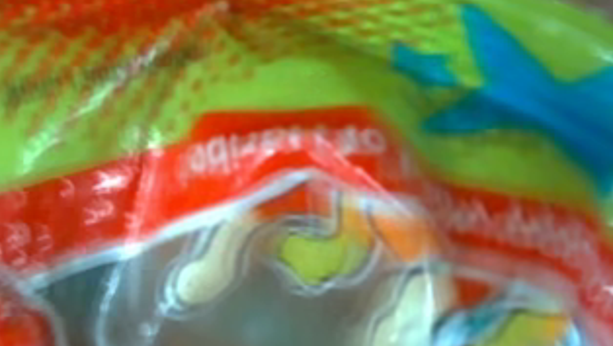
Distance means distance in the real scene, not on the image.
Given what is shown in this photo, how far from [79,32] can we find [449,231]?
58 millimetres

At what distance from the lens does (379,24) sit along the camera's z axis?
0.282ft

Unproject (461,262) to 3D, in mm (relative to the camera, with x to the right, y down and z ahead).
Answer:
(22, 13, 89)

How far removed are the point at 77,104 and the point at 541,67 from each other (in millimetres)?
64

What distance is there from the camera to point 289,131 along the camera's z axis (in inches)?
3.39

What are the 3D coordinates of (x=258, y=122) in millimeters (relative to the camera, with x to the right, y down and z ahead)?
(-6, -7, 87)

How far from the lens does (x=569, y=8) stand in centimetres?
8.3

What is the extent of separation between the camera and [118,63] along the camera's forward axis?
8.9 cm

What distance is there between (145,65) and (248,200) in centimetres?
2.4

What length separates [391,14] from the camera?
0.279 feet

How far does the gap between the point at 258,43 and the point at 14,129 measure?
37 millimetres

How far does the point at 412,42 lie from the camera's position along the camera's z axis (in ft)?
0.284

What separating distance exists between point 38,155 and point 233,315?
0.036 metres

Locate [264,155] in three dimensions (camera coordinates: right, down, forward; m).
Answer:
(-0.006, -0.002, 0.087)

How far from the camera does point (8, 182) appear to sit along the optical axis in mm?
92

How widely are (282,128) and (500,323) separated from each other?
0.043m

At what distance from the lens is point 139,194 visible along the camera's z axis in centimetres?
9.1

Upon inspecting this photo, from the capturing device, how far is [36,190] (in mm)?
92
